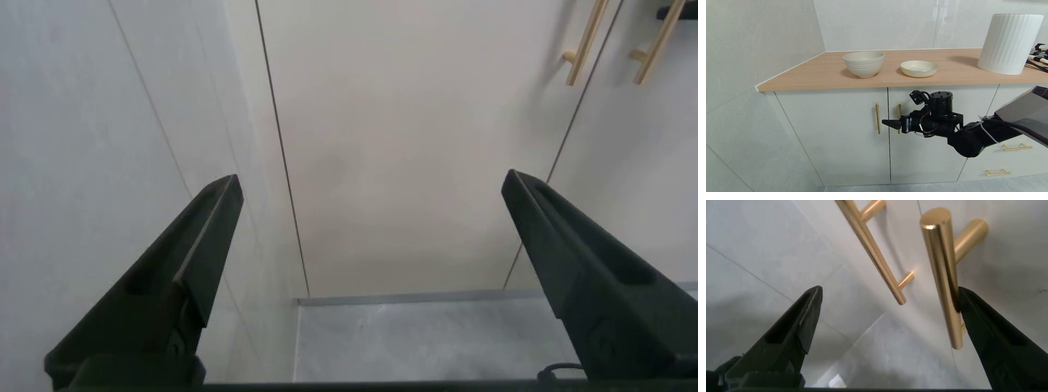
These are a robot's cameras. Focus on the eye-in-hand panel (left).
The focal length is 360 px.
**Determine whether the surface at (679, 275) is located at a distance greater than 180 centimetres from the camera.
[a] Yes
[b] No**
[b] No

